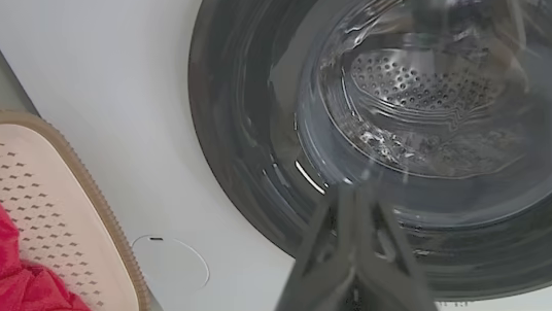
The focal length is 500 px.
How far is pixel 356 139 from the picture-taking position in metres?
0.575

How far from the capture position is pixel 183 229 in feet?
2.299

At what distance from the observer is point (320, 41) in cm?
49.5

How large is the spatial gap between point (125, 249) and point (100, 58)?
204 millimetres

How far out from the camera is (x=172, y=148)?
621mm

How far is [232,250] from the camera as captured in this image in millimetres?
701

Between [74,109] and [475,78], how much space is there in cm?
45.2

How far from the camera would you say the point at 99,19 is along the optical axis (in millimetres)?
548

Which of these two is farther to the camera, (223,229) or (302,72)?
(223,229)

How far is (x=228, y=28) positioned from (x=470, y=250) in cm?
36.7

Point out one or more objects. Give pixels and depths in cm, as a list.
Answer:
- basket (42, 181): 53.0 cm

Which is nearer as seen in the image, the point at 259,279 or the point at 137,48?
the point at 137,48

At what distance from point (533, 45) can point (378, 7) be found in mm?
152

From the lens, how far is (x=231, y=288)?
75.3cm

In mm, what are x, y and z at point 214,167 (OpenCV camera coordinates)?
(-64, 14, 573)

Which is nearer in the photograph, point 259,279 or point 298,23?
point 298,23

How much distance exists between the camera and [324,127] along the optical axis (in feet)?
1.851

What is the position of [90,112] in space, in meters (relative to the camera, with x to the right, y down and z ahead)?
(-0.209, -0.048, 0.626)
